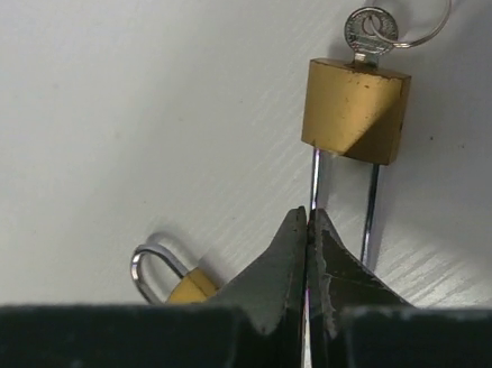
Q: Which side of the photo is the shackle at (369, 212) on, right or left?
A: right
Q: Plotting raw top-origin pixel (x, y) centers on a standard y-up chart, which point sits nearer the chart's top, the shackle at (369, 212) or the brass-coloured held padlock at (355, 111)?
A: the shackle
